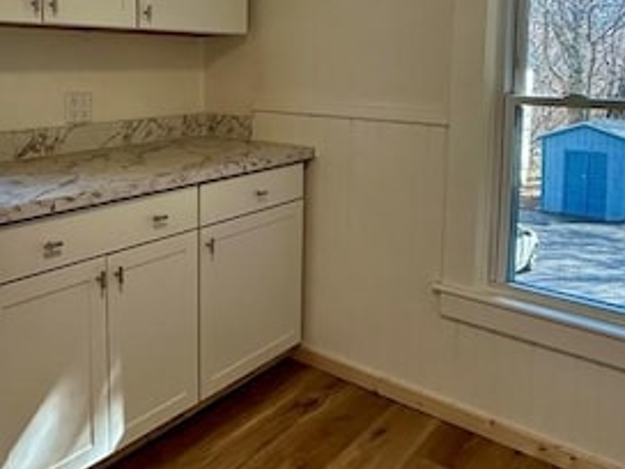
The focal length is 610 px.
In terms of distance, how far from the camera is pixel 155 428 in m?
2.14

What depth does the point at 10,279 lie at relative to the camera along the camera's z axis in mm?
1574

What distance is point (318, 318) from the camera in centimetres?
279

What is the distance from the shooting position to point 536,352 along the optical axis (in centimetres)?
231

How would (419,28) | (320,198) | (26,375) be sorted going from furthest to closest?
(320,198) > (419,28) > (26,375)

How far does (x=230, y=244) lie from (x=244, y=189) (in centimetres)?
21

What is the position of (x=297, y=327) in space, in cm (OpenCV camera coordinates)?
(-9, 38, 279)

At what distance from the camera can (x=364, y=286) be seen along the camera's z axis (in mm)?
2624

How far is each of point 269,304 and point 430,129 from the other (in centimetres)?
94

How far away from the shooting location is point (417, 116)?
2318 millimetres

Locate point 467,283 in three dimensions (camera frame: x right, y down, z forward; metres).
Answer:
(0.53, 0.15, 2.37)

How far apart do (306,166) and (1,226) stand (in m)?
1.38

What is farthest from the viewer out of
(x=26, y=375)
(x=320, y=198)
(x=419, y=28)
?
(x=320, y=198)

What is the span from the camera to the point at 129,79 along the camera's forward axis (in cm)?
248

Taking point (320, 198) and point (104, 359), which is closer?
point (104, 359)

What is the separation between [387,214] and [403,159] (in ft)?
0.76

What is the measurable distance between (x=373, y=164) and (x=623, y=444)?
1.17 meters

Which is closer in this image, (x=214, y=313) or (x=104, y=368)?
(x=104, y=368)

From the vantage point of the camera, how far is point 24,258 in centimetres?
160

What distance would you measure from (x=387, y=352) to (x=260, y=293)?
56 centimetres

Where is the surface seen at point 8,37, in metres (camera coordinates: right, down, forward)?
(-1.10, -0.70, 1.99)

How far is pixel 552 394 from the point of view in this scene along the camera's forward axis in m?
2.32

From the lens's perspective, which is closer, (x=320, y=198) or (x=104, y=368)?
(x=104, y=368)
